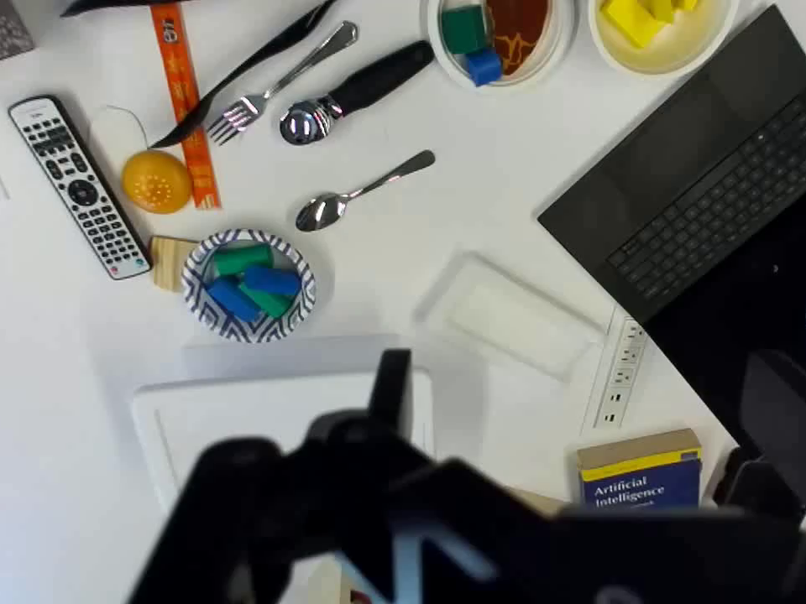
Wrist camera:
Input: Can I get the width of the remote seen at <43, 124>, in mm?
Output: 55 mm
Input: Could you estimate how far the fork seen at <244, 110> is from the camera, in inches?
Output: 26.0 in
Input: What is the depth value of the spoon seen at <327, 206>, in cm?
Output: 72.7 cm
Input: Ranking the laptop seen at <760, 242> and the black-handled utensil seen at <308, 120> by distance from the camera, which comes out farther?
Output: the laptop
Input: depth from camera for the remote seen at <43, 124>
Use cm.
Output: 62.5 cm
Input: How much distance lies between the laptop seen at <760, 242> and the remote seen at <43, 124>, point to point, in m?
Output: 0.847 m
